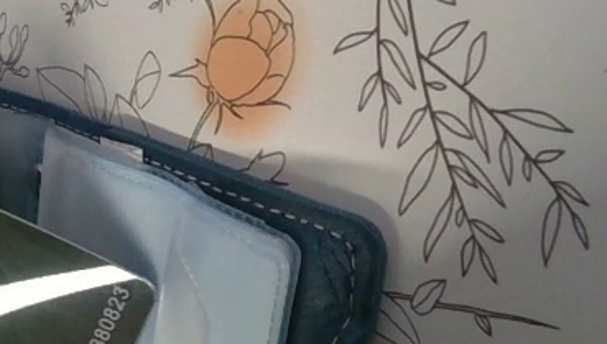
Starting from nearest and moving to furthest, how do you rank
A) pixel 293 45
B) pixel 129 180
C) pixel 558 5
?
pixel 558 5 → pixel 293 45 → pixel 129 180

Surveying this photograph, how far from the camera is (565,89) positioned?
0.246ft

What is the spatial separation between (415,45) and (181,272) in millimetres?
54

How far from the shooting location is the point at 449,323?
88 millimetres

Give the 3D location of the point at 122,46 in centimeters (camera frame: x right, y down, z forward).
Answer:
(-3.2, -2.2, 12.4)

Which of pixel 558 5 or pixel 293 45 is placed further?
pixel 293 45

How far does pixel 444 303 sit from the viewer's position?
88 mm

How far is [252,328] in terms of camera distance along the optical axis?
0.10 metres

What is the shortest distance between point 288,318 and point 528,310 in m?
0.03

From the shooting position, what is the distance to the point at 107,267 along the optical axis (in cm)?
11.7

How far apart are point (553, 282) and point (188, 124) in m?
0.06

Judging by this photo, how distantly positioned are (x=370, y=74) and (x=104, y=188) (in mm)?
59

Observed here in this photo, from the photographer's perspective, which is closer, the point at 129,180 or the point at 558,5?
the point at 558,5

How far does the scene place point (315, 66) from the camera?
0.10m

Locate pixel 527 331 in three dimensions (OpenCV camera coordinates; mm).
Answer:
(26, 18, 81)

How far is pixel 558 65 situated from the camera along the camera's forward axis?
0.246 ft

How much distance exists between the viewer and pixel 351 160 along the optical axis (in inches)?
3.73

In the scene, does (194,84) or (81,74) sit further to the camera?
(81,74)

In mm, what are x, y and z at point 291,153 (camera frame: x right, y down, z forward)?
(-2, -3, 101)

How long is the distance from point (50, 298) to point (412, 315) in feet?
0.21

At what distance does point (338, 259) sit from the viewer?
0.314 ft

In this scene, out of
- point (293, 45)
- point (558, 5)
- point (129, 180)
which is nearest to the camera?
point (558, 5)

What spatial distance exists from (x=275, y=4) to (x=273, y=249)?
0.114ft
